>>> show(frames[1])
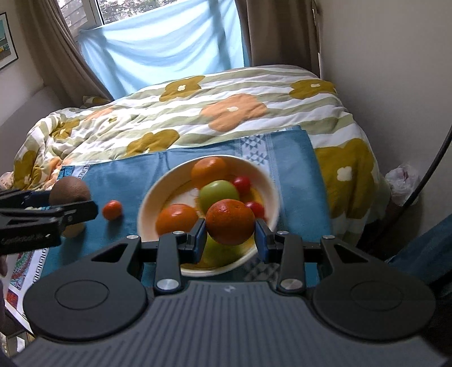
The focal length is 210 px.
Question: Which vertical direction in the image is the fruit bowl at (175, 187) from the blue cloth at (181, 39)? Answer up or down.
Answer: down

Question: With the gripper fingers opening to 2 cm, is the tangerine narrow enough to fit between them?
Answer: no

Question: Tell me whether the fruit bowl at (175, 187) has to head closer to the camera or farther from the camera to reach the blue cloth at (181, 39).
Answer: farther

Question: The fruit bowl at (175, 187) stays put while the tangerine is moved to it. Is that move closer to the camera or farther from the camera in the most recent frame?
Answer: farther

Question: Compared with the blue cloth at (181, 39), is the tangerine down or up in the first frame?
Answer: down

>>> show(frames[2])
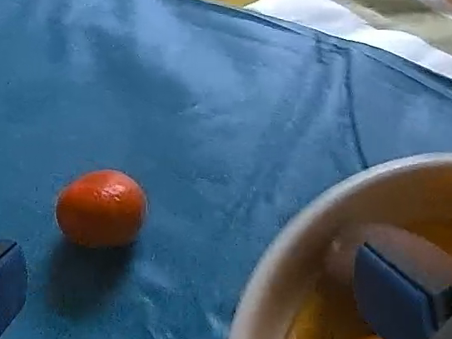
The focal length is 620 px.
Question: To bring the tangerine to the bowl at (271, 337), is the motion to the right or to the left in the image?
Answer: right

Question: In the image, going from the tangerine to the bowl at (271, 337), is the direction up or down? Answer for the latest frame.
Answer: down

